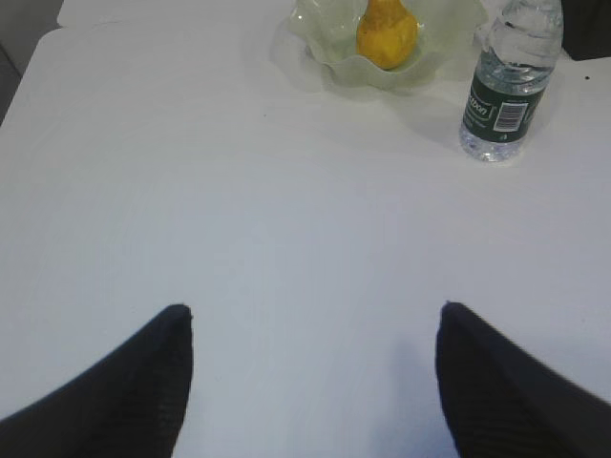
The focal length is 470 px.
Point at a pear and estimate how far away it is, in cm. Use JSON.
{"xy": [387, 32], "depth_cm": 49.2}
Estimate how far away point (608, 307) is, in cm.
34.4
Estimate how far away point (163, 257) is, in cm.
39.1
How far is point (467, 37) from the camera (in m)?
0.522
